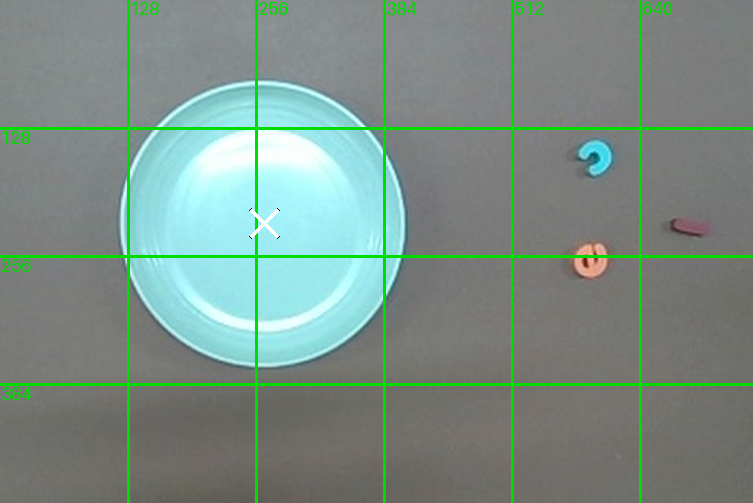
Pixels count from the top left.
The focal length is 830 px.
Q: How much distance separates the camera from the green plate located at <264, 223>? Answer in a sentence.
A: From where the picture was taken, the green plate located at <264, 223> is about 0.594 m away.
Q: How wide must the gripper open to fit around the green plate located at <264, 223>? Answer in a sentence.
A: Edge to edge, the green plate located at <264, 223> spans 0.199 m.
